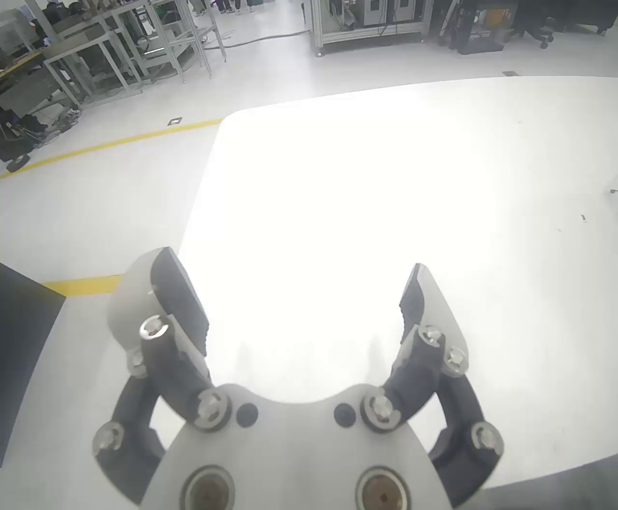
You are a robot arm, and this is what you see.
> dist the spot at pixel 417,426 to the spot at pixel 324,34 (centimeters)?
342.5 cm
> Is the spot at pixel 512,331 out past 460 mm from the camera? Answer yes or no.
no
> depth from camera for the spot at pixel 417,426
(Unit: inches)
6.3 in
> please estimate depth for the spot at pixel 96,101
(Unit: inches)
115.1 in
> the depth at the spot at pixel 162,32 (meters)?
2.564 m
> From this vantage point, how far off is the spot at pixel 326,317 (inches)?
8.6 in
